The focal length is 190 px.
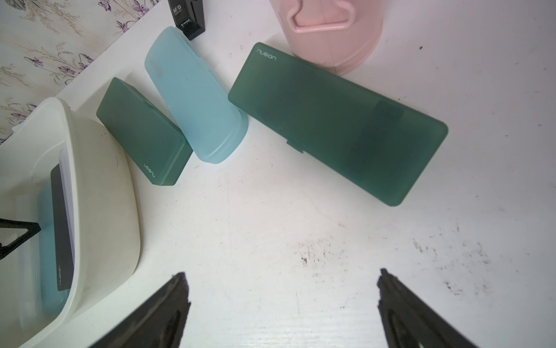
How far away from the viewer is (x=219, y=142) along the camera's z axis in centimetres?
22.3

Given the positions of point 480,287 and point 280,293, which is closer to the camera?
point 480,287

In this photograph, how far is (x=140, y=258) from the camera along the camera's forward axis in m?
0.272

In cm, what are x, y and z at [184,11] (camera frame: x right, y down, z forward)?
(-12.3, -19.9, 25.7)

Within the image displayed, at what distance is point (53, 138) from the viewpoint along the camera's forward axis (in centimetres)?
31.3

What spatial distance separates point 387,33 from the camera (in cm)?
18.4

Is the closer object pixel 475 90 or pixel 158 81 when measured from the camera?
pixel 475 90

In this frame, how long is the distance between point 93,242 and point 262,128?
0.214 metres

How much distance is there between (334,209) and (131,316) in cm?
15.6

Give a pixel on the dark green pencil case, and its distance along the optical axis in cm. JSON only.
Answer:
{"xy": [336, 123], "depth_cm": 16.9}

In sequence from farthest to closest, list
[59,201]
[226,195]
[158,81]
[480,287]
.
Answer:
[59,201], [158,81], [226,195], [480,287]

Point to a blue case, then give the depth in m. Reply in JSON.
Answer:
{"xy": [192, 96], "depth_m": 0.247}

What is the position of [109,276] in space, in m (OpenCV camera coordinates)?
(-0.196, 0.112, 0.226)

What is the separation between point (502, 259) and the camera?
137 millimetres

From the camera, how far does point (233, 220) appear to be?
0.733 ft

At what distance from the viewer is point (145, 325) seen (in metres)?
0.071

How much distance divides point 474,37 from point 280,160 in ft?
0.620

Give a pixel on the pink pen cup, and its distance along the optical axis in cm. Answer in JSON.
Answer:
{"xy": [331, 36], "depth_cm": 15.4}

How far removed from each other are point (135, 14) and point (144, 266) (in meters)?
0.425

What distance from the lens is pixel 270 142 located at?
0.218 m
